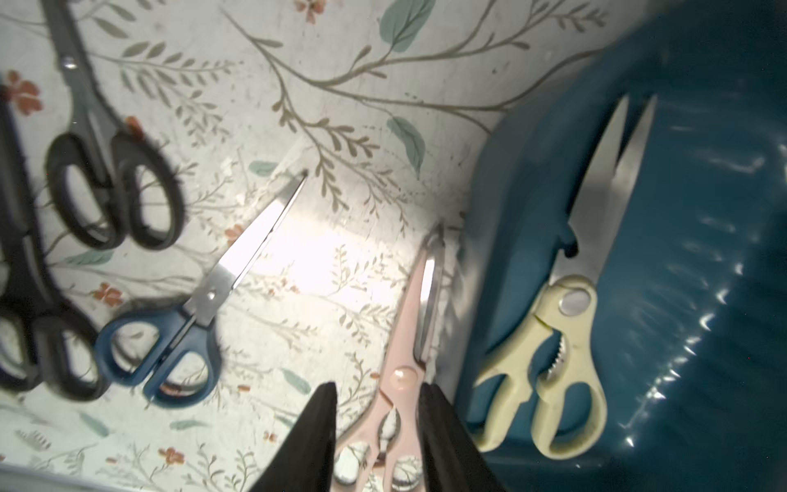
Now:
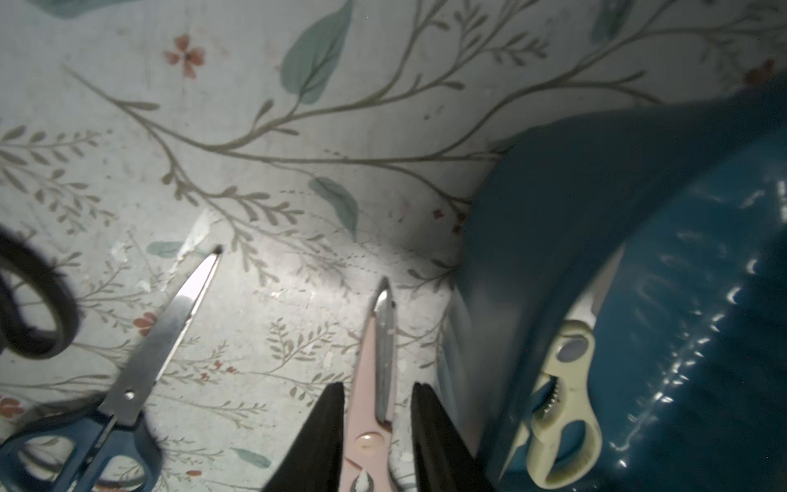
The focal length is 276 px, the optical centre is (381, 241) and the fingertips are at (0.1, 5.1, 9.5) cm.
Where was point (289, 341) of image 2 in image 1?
[347, 268]
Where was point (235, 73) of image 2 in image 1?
[345, 21]
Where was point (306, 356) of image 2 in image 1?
[359, 285]
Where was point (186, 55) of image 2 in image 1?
[311, 4]
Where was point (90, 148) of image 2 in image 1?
[224, 75]
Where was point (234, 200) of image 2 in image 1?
[325, 131]
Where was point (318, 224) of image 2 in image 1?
[390, 159]
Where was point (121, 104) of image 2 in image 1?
[255, 41]
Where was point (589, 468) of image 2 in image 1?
[594, 440]
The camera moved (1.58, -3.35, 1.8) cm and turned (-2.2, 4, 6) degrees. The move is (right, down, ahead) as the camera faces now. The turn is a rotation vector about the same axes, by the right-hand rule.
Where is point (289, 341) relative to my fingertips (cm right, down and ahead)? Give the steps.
Match in image 1: (347, 268)
Lens distortion: small
Without the rotation = (347, 268) rotated by (2.2, -4, -6) degrees = (330, 262)
Disparity in y = 262 - 341 = -79 px
Pixels from centre = 262 - 241 = 21 px
Depth = (focal length * move down - pixels from centre * move ahead) / disparity = (276 * (-3.35) - 21 * 1.8) / (-79) = (-924.6 - 37.8) / (-79) = -962.4 / (-79) = 12.2 cm
Right of the camera ~ -4.1 cm
Down from the camera ~ 4.1 cm
Offset = (right, down, depth) - fingertips = (-4.1, 4.1, 12.2) - (0.1, 5.1, 9.5) = (-4.2, -1.0, 2.7) cm
Would closing now pinch that exact spot? no
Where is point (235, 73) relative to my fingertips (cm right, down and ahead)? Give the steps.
Match in image 1: (345, 21)
Lens distortion: small, but non-square pixels can throw off triangulation
Depth ~ 8.7 cm
Right of the camera ~ -4.6 cm
Down from the camera ~ -4.9 cm
Offset = (right, down, depth) - fingertips = (-4.6, -4.9, 8.7) - (0.1, 5.1, 9.5) = (-4.7, -10.0, -0.8) cm
Would closing now pinch that exact spot? no
